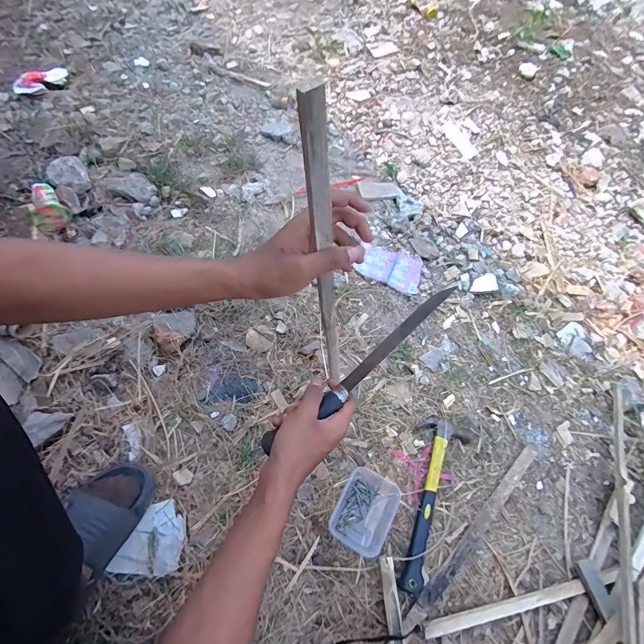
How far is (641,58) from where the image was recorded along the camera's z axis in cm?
117.2

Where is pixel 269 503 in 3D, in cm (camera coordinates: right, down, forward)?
(-5.0, 17.5, 34.2)

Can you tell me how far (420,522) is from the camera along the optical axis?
54.3 cm

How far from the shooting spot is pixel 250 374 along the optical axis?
668 mm

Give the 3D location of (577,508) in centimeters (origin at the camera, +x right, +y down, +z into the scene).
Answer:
(43.8, 32.0, 60.8)

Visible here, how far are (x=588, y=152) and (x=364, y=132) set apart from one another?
628mm

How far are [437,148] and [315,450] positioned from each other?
3.076ft

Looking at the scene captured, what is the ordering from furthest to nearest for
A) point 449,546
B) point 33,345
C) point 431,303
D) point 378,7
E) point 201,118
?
point 378,7
point 201,118
point 33,345
point 449,546
point 431,303

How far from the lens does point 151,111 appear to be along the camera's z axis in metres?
0.979

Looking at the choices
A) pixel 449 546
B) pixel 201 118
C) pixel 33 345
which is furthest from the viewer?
pixel 201 118

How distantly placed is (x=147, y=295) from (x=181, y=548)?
0.405m

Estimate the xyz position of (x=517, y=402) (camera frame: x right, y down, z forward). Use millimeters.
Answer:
(380, 157, 689)

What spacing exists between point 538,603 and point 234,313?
676mm

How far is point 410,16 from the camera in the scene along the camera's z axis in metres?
1.265

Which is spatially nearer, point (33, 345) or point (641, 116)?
point (33, 345)

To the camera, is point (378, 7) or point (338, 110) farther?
point (378, 7)

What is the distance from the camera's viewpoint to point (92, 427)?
606 millimetres

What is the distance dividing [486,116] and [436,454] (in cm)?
98.7

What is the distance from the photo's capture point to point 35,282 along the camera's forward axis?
0.270m

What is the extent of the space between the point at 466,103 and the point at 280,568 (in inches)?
49.56

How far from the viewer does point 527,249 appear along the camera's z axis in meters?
0.863

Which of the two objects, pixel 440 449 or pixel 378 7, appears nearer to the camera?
pixel 440 449

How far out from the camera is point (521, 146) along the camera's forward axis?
1.009 m
